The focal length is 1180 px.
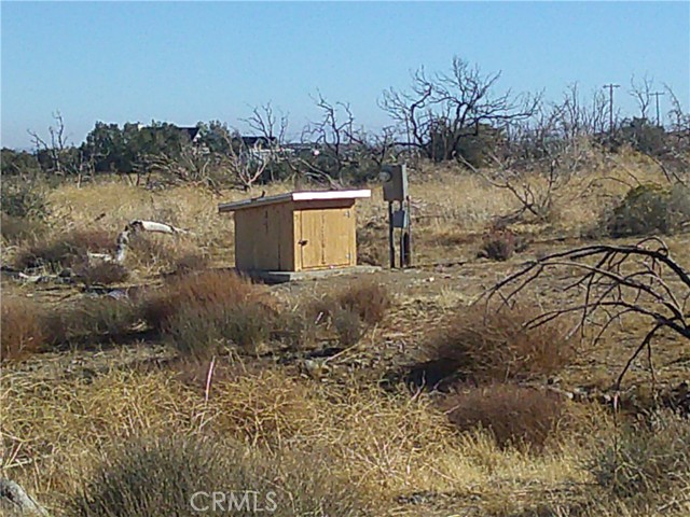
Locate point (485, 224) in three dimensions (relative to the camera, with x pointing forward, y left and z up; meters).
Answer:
(28.16, -3.36, 0.81)

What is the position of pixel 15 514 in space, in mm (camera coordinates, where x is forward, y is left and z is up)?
(5703, 1594, -1240)

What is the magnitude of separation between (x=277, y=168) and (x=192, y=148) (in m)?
6.53

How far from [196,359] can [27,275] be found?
397 inches

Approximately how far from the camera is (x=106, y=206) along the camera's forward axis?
3412 centimetres

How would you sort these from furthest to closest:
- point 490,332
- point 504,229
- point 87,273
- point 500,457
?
point 504,229 > point 87,273 > point 490,332 > point 500,457

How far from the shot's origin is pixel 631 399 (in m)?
12.0

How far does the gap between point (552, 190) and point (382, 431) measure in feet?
69.6

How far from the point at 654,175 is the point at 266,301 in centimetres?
2669

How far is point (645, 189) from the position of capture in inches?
1005

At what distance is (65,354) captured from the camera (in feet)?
50.6

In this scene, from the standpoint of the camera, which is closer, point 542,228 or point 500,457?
point 500,457

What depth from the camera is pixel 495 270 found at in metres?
20.1

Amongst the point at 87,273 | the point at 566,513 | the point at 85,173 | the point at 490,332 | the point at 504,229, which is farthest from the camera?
the point at 85,173

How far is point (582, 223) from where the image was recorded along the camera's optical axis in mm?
27438

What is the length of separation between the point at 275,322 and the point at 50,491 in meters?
8.13

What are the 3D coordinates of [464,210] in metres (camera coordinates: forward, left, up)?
(29.94, -3.03, 1.22)

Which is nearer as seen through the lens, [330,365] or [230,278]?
[330,365]

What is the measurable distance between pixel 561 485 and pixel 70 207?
27.0 metres

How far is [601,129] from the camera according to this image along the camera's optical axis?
5325 cm

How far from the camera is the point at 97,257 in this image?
74.3 ft

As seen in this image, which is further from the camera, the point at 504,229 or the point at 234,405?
the point at 504,229

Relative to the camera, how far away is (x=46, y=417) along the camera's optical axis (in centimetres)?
991
